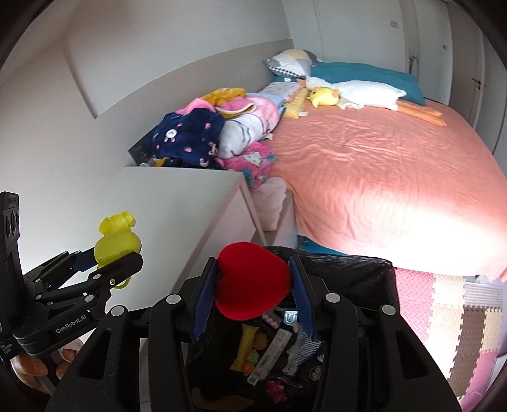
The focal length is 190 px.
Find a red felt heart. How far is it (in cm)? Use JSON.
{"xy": [256, 279], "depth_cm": 10.0}
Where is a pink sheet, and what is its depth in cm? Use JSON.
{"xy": [402, 189], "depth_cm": 58.0}
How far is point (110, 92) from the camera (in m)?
0.414
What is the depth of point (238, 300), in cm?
10.0
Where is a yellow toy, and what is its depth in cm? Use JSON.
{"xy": [323, 96], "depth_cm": 104.3}
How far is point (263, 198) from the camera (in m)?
0.665
